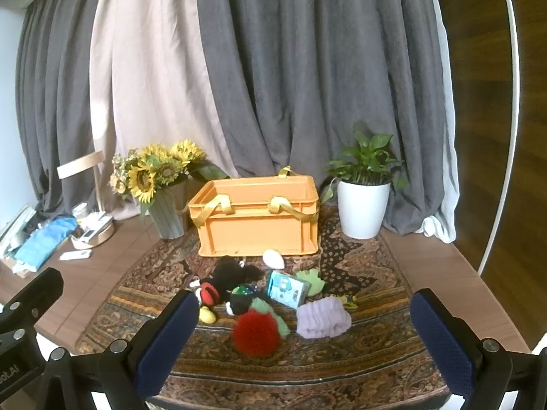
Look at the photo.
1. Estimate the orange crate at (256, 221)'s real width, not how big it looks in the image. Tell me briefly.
Maybe 28.5cm.
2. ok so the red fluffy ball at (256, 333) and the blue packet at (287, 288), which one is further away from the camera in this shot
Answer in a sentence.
My answer is the blue packet.
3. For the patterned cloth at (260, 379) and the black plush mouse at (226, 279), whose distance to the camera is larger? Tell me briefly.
the black plush mouse
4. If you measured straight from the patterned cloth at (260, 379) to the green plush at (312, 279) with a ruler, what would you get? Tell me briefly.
Around 21.5cm, point to point.
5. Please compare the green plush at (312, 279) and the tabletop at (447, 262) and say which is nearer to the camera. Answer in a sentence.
The green plush is in front.
